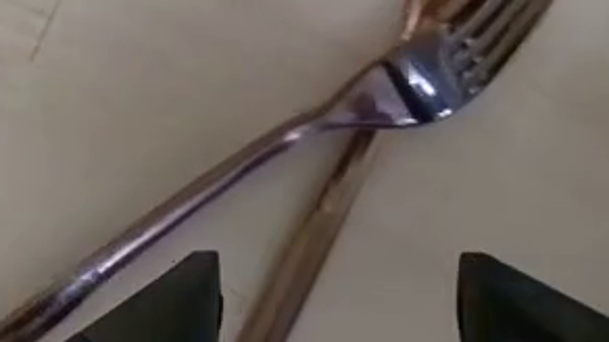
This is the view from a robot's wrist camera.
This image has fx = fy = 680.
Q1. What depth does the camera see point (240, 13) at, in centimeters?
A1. about 14.0 cm

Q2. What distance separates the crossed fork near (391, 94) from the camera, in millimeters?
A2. about 146 mm

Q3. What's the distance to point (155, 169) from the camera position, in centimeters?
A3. about 14.8 cm

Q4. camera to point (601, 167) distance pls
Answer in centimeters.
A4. about 16.0 cm

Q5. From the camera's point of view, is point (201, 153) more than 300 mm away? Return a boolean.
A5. false

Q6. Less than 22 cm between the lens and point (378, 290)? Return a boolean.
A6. true

